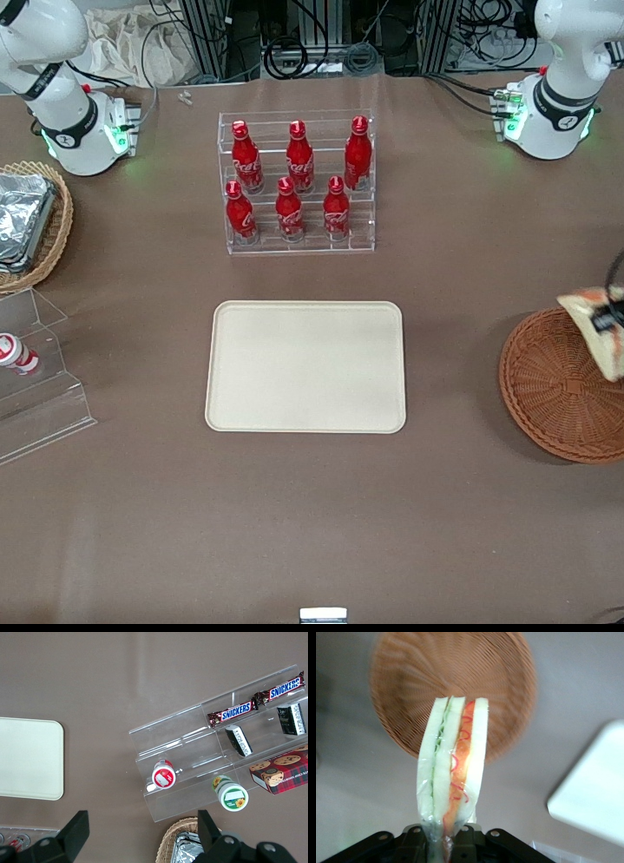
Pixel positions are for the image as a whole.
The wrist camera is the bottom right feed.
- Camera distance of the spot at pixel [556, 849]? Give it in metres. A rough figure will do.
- about 0.54 m
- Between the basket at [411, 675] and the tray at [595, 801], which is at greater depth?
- the tray
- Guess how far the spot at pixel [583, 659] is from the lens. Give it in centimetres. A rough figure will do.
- about 35 cm
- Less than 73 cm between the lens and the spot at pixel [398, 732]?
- yes
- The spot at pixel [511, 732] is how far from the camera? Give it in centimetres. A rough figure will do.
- about 36 cm
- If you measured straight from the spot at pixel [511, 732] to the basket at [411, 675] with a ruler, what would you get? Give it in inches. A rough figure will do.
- about 9 in
